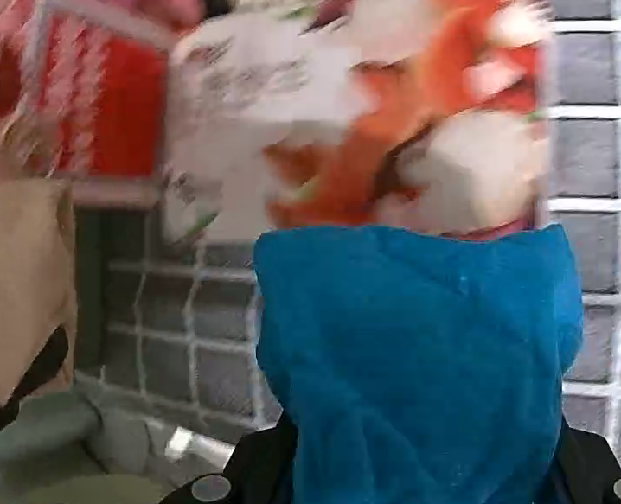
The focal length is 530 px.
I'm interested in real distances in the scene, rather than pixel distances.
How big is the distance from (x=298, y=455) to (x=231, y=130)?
5.42 inches

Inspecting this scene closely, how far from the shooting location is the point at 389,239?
0.11 m

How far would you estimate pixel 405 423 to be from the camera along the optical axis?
87mm

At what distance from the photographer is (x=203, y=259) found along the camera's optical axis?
0.945 feet

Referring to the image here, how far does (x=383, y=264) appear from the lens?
0.10m

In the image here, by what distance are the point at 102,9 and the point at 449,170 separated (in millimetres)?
147

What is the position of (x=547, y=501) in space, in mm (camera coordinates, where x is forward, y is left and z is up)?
(83, -42, -47)

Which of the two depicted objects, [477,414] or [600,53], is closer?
[477,414]

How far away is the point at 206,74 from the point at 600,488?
19.5cm

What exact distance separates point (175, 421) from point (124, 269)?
96mm

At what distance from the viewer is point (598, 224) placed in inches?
7.51

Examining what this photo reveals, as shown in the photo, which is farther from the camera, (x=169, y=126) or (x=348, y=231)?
(x=169, y=126)

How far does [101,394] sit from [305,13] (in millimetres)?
273

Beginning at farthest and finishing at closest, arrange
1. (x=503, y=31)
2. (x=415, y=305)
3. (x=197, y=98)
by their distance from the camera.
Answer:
(x=197, y=98), (x=503, y=31), (x=415, y=305)

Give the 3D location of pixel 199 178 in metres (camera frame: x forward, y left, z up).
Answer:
(0.209, 0.045, 0.029)

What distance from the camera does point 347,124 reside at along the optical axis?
6.82 inches

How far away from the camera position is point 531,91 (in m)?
0.15

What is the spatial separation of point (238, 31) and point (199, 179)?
0.06 meters

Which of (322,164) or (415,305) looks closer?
(415,305)

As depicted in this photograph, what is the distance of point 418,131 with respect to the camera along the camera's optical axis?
0.530ft

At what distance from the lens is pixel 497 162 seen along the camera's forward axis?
0.495 ft

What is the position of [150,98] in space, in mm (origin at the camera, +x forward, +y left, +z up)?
(214, 70, 64)

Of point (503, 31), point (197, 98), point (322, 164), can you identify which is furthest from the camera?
point (197, 98)
